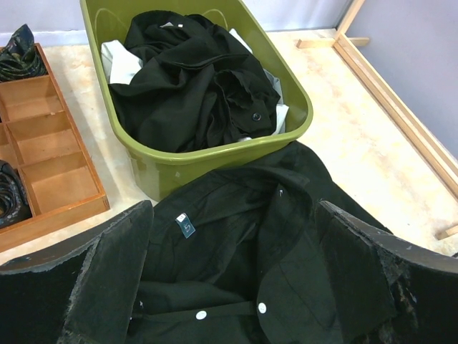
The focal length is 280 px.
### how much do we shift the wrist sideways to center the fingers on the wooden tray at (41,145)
That's 31.7 cm to the left.

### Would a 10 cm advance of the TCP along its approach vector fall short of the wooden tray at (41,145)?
yes

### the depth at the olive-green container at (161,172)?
34.1 cm or so.

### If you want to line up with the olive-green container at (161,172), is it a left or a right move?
I'd say left.

